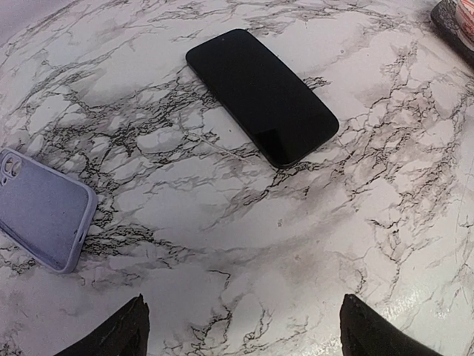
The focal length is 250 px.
Input: In the picture from the camera on the wrist, what's the up/down difference between the black phone and the gripper's direction line? Give it in millimetres. Answer in a sentence.
Output: In the gripper frame, the vertical correction needed to align with the black phone is 69 mm up.
Input: Suppose you drive the end effector forward by 220 mm. Would you still come up short of the black phone? (Y/N)
Output: N
Input: State the lateral offset of the pale purple case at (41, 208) with respect to the gripper tips. Give it in millimetres. Answer in a sentence.
Output: The left-right offset of the pale purple case with respect to the end effector is 178 mm to the left.
Input: Left or right: where is the black phone relative to the jaws? Answer in a sentence.
Output: The side of the gripper that the black phone is on is the right.
Input: Give the depth of the pale purple case relative to the camera. Give it in millimetres. Answer in a sentence.
Output: The camera sees the pale purple case at a depth of 171 mm.
